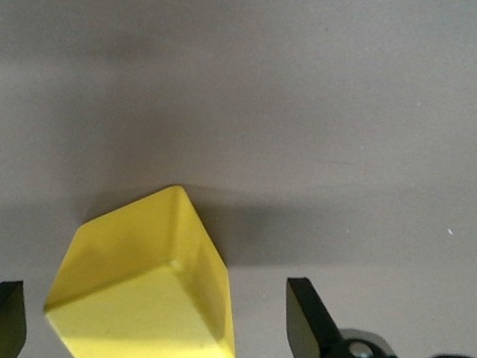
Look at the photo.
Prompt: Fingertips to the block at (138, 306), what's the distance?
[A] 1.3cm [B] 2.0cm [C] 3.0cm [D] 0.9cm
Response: C

